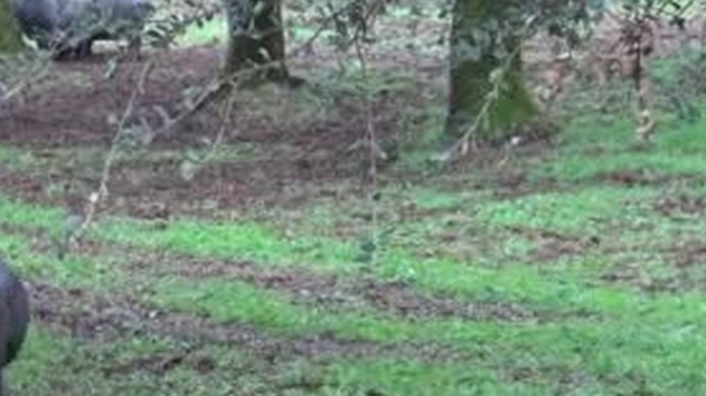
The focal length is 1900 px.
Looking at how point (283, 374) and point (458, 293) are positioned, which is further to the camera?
point (458, 293)

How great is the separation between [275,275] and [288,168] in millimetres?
4692

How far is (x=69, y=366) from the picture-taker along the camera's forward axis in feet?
33.7

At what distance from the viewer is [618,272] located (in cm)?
1302

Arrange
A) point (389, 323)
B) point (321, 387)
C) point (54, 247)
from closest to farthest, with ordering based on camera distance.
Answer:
1. point (321, 387)
2. point (389, 323)
3. point (54, 247)

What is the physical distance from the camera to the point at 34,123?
21.2 metres

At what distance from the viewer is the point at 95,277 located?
43.1 feet

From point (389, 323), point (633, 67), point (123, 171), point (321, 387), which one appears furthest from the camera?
point (123, 171)

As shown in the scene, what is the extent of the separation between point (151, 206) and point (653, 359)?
697cm

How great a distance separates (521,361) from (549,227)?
14.5ft

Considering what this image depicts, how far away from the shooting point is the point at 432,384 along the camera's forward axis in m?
9.74

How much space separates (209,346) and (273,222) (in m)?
4.69

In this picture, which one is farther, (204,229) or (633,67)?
(204,229)

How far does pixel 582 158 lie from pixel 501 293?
466 cm

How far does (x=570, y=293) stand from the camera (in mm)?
12318

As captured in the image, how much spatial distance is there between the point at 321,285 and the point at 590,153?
16.0 ft

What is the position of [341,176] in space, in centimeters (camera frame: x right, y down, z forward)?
(-11, -20, 1744)

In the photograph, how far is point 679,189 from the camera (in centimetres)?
1555

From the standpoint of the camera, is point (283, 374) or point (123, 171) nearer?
point (283, 374)

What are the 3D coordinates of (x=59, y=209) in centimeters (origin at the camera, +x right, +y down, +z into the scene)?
(-249, 10, 1604)

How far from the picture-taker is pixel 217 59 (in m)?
25.5

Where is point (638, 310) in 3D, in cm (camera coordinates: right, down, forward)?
(172, 68, 1164)

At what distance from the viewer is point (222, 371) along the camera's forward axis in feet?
33.3
